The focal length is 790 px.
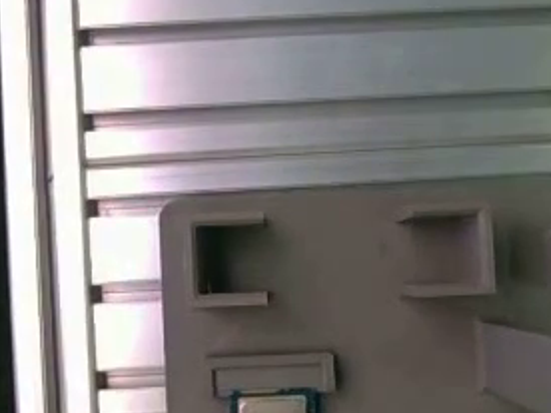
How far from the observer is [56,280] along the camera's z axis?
14.49 inches

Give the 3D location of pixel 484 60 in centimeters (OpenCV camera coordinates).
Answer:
(9.9, -6.9, 37.8)

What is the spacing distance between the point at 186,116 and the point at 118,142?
0.034 meters

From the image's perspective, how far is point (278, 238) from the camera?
0.364 meters

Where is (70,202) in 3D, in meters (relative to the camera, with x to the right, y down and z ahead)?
(-0.095, -0.002, 0.368)

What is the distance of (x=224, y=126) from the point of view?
1.229 feet

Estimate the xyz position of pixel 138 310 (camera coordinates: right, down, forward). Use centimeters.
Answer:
(-6.3, 4.8, 36.6)

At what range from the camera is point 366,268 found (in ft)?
1.190

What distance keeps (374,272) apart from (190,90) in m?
0.121

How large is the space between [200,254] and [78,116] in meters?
0.094

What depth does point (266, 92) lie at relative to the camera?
14.78 inches

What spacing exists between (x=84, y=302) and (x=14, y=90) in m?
0.104

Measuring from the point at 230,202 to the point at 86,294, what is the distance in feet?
0.260

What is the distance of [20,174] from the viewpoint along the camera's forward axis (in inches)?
14.50

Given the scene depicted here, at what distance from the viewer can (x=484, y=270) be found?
325 millimetres

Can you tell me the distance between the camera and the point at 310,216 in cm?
36.5

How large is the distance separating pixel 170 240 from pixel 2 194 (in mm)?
935

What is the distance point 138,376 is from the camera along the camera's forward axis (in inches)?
14.35
